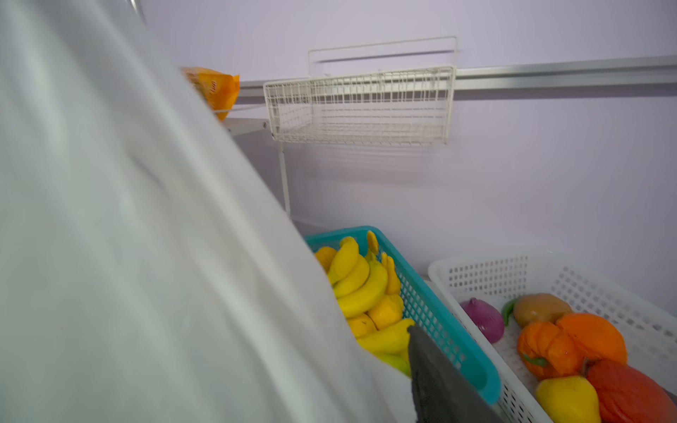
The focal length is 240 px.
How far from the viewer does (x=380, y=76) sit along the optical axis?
0.42m

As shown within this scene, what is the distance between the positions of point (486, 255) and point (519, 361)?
0.16 meters

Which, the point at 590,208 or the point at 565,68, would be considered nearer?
the point at 565,68

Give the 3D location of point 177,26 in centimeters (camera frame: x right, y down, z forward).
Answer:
(-37.7, -40.0, 57.0)

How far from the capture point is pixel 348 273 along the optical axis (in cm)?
35.6

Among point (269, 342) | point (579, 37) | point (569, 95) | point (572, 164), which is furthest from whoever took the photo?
point (572, 164)

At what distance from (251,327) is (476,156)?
18.16 inches

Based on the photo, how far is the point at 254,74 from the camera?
1.759ft

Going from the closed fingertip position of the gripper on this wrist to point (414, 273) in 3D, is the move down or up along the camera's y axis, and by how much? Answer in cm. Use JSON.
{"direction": "down", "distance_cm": 5.8}

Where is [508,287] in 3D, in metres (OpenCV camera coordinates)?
(0.331, 0.148, 0.452)

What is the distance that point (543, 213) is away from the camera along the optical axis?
0.43 meters

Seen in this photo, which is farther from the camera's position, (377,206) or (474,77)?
(377,206)

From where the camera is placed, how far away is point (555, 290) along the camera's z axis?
1.406 feet

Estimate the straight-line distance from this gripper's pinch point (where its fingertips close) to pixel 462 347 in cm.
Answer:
28.3

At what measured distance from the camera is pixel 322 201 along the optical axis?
23.77 inches

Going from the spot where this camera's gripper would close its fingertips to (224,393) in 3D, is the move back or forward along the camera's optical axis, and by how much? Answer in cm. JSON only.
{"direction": "back", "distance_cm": 3.1}

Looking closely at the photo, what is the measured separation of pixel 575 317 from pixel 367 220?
376 mm

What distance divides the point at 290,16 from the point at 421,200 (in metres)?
0.43

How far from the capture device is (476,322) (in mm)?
371

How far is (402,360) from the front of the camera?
28.3 centimetres

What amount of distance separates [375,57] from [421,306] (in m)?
0.41

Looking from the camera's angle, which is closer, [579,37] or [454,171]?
[579,37]

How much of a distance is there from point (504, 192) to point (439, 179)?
0.375 ft

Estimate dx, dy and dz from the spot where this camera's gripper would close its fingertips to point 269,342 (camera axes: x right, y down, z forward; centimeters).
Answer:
(-3.2, 1.7, 2.9)

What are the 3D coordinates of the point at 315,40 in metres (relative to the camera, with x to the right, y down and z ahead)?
(-0.037, -0.299, 0.461)

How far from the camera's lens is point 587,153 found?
381 mm

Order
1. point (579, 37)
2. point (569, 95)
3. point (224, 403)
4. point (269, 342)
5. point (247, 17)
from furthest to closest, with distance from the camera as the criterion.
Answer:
point (247, 17) → point (569, 95) → point (579, 37) → point (269, 342) → point (224, 403)
